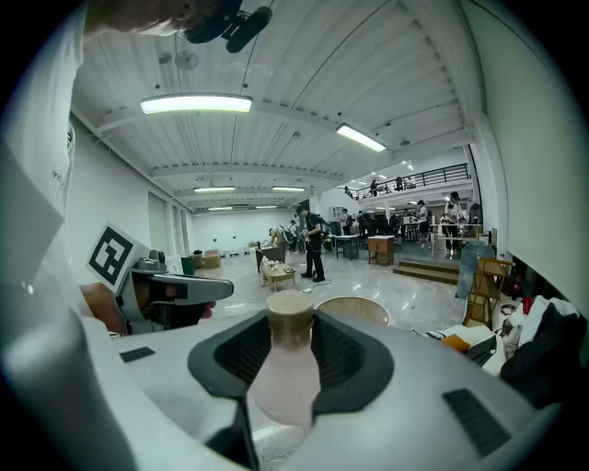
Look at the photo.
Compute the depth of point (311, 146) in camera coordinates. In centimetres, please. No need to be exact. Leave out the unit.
259
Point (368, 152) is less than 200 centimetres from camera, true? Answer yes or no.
no
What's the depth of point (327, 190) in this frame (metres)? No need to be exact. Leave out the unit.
5.11
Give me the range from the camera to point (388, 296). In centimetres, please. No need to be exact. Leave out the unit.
182
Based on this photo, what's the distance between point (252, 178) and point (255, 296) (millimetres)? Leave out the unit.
3411
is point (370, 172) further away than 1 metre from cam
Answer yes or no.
yes
